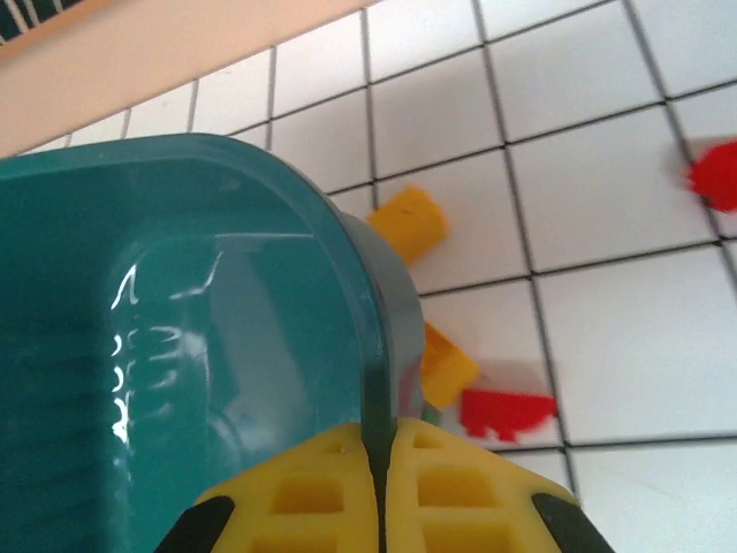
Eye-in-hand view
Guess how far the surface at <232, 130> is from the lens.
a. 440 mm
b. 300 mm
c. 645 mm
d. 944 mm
a. 440 mm
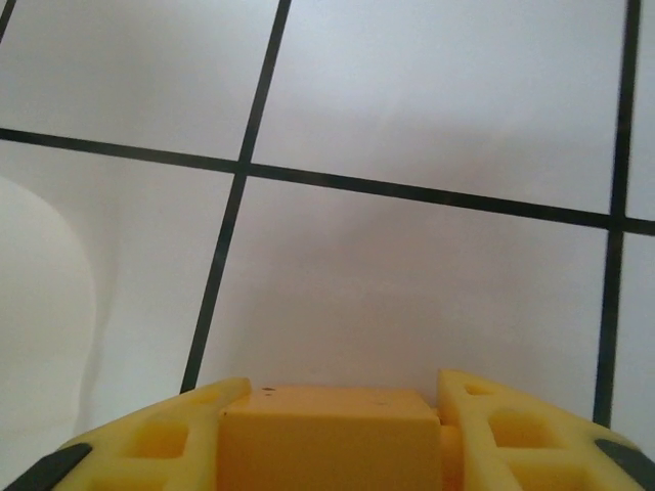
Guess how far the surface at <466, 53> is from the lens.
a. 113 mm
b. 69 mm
a. 113 mm
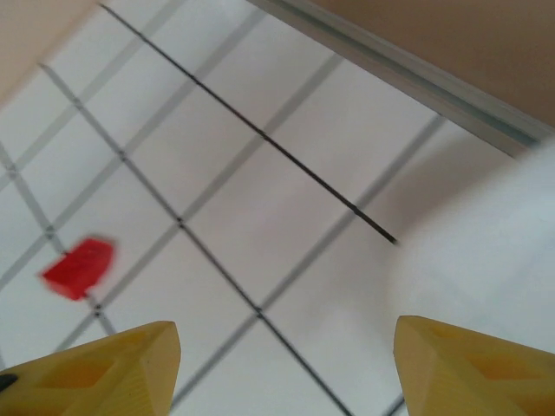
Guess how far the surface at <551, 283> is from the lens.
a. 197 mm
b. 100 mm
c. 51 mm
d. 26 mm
a. 197 mm
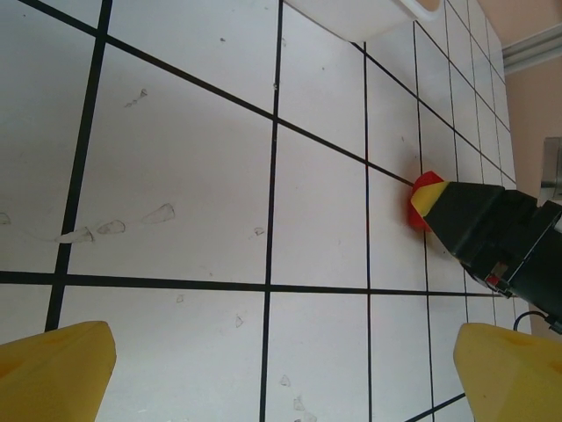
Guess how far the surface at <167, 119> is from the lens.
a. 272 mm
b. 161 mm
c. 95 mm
b. 161 mm
